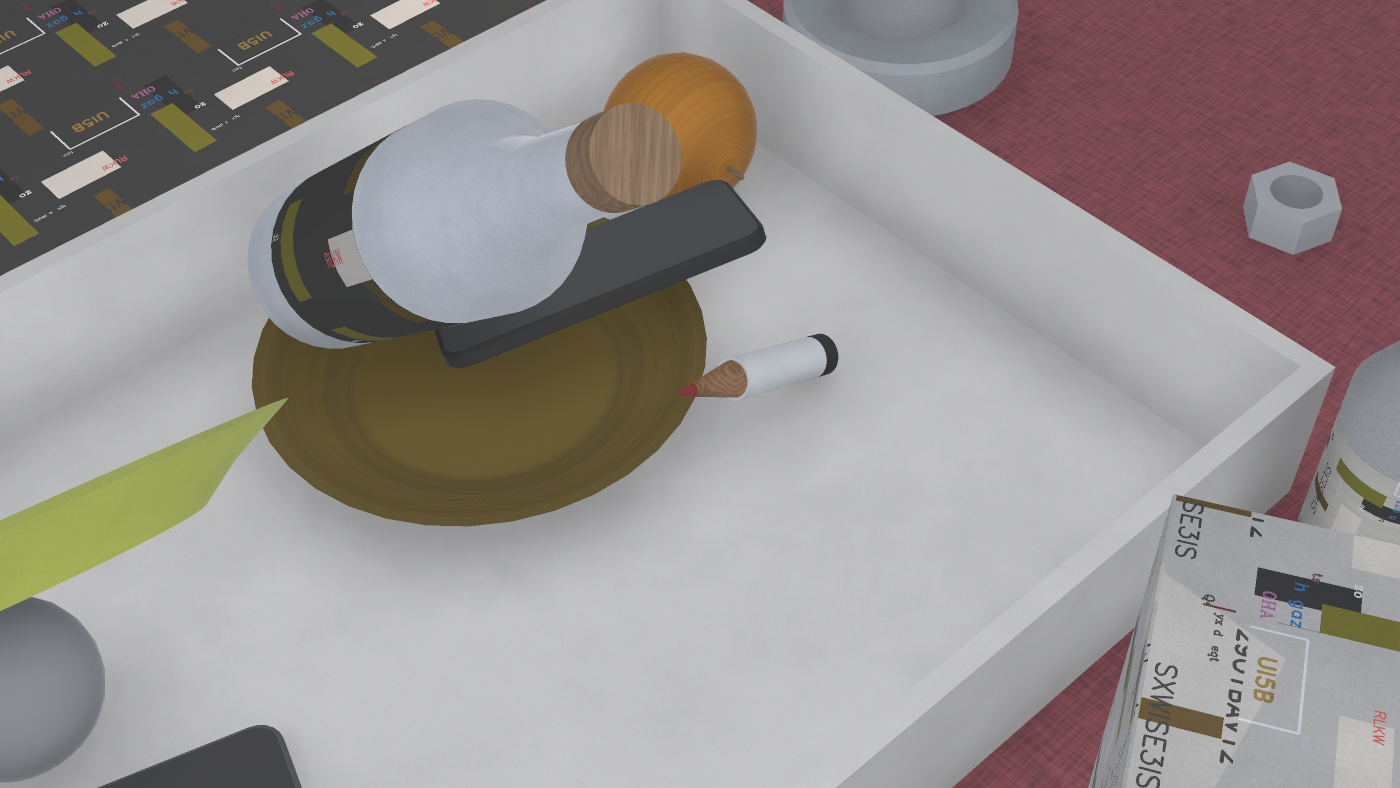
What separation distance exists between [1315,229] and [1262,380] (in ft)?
0.516

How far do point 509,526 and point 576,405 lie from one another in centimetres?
6.8

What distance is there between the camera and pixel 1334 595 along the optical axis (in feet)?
1.384

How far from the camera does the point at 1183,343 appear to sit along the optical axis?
69.8 centimetres

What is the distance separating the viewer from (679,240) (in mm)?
742

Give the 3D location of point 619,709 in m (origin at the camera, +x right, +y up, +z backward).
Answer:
(-0.030, -0.119, -0.640)

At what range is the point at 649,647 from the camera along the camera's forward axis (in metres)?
0.659

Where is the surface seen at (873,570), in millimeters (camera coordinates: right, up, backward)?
(69, -71, -681)

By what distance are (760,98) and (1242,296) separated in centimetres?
24.9

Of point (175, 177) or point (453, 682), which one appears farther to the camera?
point (175, 177)

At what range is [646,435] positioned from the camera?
706 mm

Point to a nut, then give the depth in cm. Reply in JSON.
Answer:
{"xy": [1292, 208], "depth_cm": 79.7}

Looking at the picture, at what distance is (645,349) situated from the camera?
0.752 meters

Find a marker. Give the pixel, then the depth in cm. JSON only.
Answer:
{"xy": [767, 369], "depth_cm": 71.2}

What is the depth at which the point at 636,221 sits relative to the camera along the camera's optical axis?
2.530 ft

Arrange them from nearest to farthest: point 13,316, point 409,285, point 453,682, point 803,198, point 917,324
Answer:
point 409,285 < point 453,682 < point 13,316 < point 917,324 < point 803,198

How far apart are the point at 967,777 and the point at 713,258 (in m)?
0.242

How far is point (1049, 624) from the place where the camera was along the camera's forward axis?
1.936 ft

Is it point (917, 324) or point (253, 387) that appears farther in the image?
point (917, 324)
